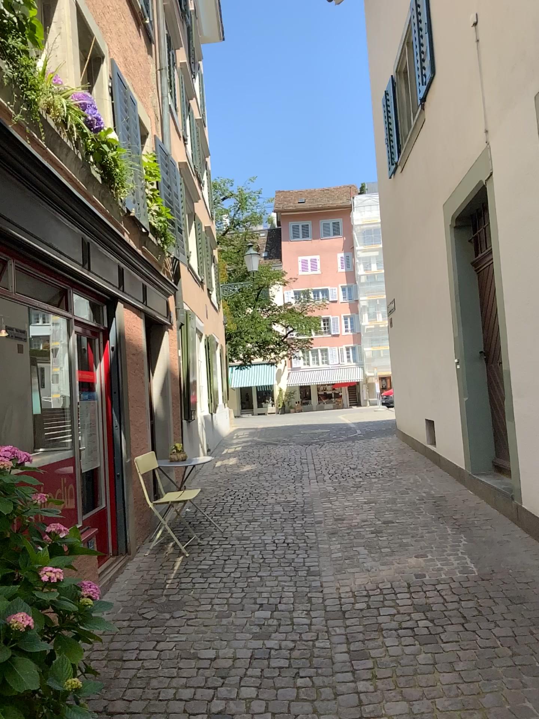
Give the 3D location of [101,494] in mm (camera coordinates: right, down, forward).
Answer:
(-1333, 1076, 4711)

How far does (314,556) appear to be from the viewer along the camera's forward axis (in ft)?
15.2

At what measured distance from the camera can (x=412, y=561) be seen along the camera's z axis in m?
4.33

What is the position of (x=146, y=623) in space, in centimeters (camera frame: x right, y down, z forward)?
(-74, 158, 355)

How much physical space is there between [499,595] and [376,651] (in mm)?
1000

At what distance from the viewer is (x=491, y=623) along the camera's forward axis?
3268 mm

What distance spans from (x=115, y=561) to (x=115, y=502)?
1.54ft

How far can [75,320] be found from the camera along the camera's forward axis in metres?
4.21

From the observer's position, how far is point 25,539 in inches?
79.1

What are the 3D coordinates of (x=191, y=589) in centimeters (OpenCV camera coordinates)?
(-54, 157, 405)

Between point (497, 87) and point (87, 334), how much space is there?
12.0 feet

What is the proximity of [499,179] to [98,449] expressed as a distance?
3820 mm

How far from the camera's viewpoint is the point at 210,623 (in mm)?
3521

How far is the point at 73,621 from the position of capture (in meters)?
2.09

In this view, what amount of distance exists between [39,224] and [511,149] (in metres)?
3.44

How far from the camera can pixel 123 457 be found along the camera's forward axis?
4992 mm

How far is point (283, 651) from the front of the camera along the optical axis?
10.3ft
